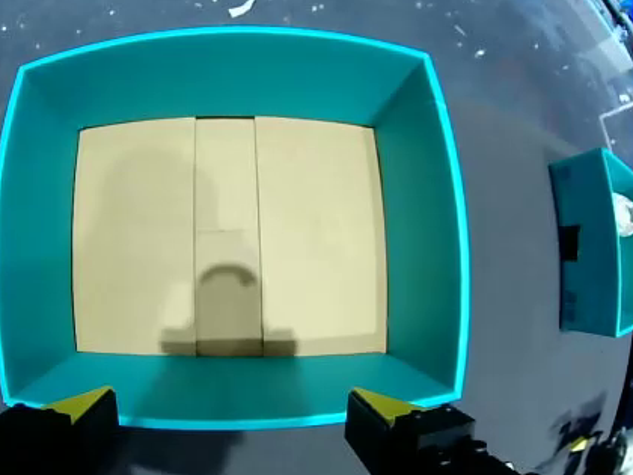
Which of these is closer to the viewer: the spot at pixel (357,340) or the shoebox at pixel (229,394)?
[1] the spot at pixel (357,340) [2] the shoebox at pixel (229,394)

2

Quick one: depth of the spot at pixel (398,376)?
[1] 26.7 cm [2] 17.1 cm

1

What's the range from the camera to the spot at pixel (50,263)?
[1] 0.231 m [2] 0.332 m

1

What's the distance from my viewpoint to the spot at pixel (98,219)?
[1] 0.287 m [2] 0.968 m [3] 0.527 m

1

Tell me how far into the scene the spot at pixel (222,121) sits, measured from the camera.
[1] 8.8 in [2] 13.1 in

2

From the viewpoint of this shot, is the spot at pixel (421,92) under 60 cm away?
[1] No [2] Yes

2

